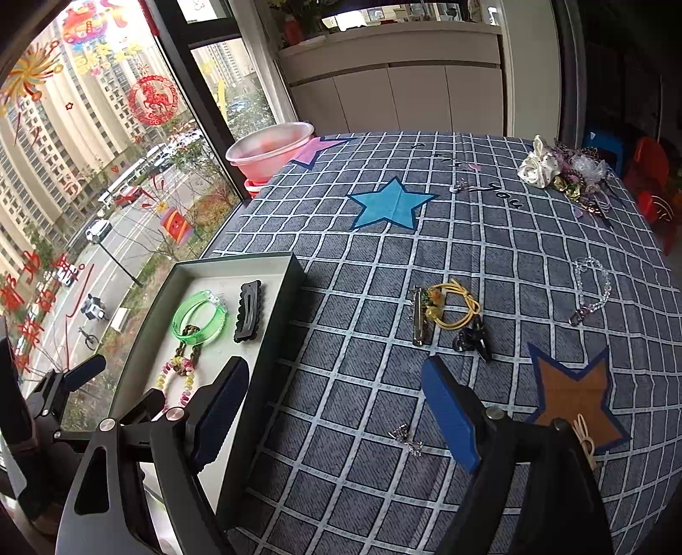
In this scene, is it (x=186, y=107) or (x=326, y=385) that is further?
(x=186, y=107)

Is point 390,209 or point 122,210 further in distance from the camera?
point 122,210

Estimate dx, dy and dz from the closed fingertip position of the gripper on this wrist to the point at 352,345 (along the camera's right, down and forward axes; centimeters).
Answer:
(1.6, 1.2, 10.4)

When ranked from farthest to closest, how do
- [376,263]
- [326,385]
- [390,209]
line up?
[390,209] → [376,263] → [326,385]

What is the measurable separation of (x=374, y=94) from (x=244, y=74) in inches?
28.68

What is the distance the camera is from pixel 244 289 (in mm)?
301

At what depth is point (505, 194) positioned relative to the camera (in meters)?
0.30

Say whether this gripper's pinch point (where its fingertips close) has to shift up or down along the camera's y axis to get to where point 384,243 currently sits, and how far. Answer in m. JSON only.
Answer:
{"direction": "up", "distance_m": 0.091}

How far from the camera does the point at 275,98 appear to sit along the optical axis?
3.658ft

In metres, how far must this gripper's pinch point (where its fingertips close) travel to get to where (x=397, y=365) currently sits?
0.10

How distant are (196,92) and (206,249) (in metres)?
0.75

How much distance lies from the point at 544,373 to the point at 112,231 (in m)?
1.12

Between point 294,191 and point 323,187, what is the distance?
5.5 cm

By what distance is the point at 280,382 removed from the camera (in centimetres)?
23.1

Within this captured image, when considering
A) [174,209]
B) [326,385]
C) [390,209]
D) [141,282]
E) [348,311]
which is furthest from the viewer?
[174,209]

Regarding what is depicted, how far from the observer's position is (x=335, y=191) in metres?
0.40

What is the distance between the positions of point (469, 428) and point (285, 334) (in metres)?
0.21

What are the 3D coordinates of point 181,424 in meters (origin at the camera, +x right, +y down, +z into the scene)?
(-0.050, 0.043, 0.067)

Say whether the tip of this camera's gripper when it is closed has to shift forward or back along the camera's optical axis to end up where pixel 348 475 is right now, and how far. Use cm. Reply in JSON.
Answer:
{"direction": "forward", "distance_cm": 3.7}

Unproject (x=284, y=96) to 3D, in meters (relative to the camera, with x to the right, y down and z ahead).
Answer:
(-0.264, -1.043, 1.102)

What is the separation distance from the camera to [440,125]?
1085 mm

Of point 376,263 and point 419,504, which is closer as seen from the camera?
point 419,504

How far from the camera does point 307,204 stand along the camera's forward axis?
395 millimetres

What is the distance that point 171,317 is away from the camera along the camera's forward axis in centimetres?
32.5

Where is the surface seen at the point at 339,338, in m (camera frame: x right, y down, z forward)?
(0.005, 0.043, 0.241)

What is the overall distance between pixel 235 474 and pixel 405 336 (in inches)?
7.47

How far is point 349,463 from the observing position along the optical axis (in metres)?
0.17
